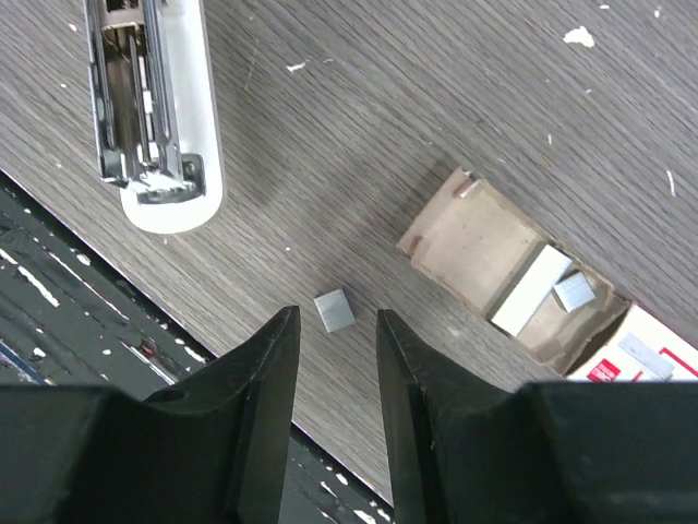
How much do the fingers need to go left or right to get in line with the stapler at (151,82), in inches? 1.9 left
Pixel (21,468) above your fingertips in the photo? No.
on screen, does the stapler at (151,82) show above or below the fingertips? Above.
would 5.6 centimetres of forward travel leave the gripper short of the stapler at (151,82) No.
